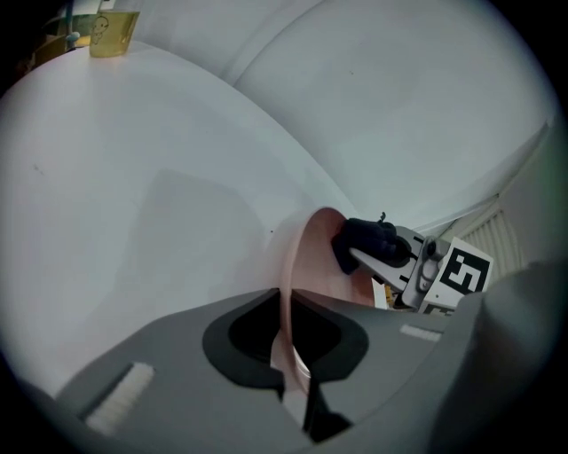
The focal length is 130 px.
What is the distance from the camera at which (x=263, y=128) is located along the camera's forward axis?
0.21 metres

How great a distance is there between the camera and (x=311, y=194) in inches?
10.11

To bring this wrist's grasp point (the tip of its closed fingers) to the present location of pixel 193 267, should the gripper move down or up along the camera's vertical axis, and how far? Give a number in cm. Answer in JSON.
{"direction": "up", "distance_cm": 2.3}

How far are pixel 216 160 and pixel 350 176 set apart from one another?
0.52 meters

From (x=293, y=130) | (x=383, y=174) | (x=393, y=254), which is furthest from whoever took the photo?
(x=383, y=174)

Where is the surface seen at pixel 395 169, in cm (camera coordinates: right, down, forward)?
(48.1, -23.2, 43.9)

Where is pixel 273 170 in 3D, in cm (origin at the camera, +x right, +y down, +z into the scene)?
(-1.1, -8.0, 19.0)

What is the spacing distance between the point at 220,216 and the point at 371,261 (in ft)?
0.62

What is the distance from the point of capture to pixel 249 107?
0.680ft

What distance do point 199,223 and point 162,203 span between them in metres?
0.03

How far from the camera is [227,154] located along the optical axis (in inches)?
5.37

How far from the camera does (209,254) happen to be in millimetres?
94

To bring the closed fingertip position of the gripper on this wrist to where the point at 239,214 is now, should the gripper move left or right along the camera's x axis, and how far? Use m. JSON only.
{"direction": "left", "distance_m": 0.048}

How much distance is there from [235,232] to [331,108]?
0.39 meters

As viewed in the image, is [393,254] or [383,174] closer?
[393,254]

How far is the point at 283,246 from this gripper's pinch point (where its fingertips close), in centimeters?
5.3

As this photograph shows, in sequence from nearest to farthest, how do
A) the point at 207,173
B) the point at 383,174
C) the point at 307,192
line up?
the point at 207,173 → the point at 307,192 → the point at 383,174

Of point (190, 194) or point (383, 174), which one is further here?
point (383, 174)

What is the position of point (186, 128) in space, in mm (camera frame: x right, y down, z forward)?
(-99, -102, 105)

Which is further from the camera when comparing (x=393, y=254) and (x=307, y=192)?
(x=307, y=192)

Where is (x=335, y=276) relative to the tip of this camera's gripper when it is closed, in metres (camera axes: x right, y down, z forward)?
(0.070, 0.021, 0.069)

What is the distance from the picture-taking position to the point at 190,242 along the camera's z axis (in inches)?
3.38

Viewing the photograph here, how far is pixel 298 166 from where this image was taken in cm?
25.8

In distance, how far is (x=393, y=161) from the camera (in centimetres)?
40.5

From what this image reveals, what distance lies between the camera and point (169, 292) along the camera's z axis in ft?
0.21

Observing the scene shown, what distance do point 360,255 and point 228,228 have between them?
171 mm

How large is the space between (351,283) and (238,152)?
0.821 feet
